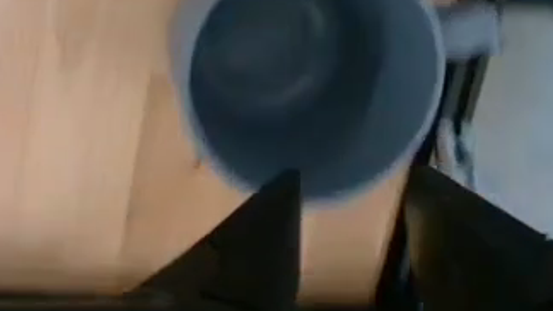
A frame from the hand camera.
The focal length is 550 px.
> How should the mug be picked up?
Grip its rim or handle gently, keeping it upright.
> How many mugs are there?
There is one mug.
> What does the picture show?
A blurry view from above of a blue-grey mug on a light wooden surface, with dark gripper fingers at the bottom edge.
> What lateral correction lines the TCP up with the blue-grey mug @ (308,65)?
0.3 cm to the left
